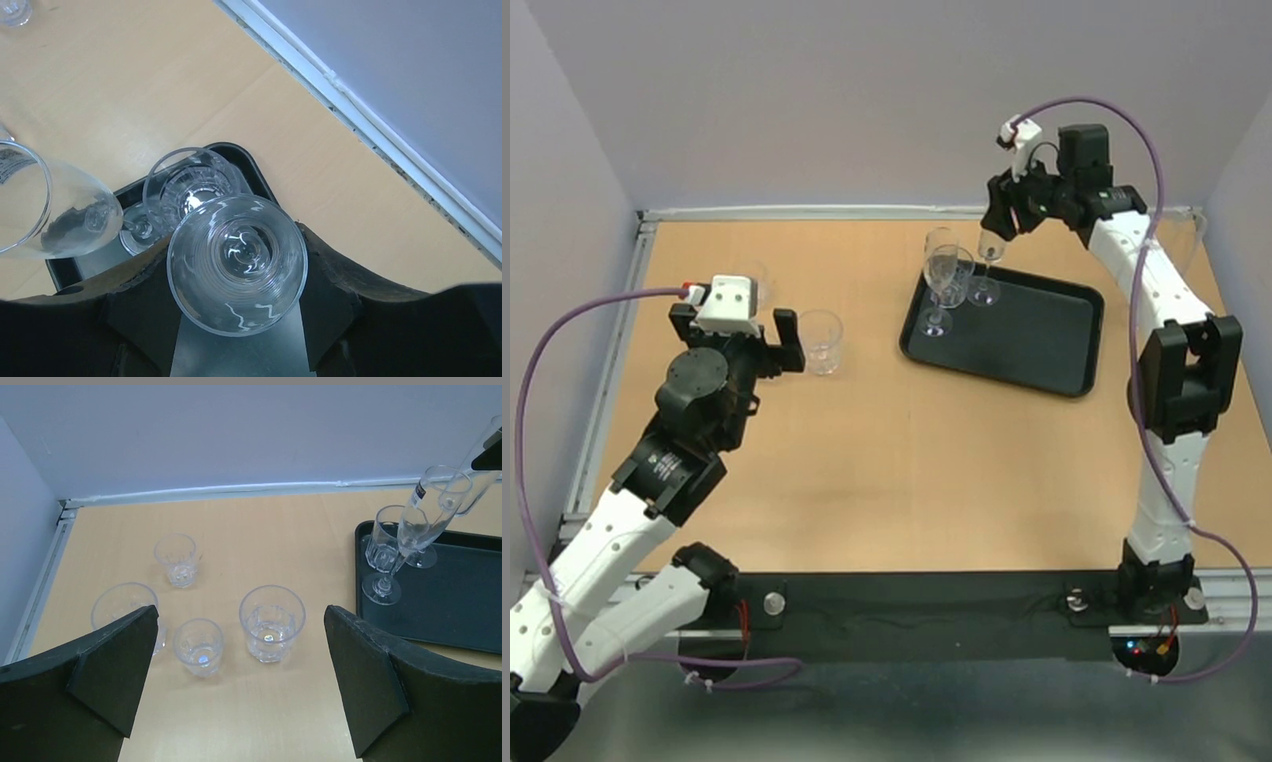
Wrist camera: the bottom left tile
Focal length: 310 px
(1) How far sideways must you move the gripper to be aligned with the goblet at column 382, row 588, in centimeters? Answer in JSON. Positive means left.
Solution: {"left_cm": -22}
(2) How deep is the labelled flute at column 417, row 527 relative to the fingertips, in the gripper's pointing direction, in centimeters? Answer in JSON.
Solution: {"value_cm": 20}
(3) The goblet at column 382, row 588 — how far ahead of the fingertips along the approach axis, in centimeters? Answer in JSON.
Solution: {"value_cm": 22}
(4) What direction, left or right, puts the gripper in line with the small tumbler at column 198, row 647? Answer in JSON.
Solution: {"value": "left"}
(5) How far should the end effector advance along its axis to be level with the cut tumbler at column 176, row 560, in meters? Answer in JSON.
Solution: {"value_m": 0.26}
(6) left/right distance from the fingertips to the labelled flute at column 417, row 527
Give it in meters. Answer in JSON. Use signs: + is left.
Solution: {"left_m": -0.21}
